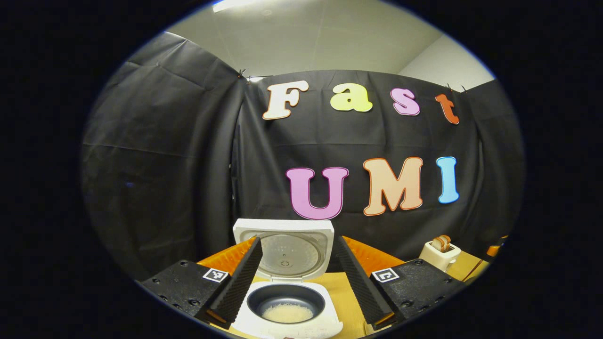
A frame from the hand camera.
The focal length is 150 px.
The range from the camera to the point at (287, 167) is 740 mm.
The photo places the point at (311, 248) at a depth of 305 mm.
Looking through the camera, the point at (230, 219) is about 691 mm away.
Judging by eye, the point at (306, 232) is 288 mm from the camera.
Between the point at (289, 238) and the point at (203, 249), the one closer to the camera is the point at (289, 238).
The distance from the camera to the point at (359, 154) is 650 mm.
